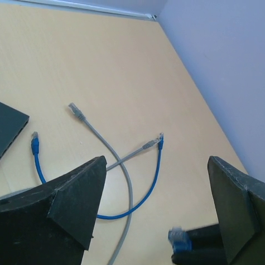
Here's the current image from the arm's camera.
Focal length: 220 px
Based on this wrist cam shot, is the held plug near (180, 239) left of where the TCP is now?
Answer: no
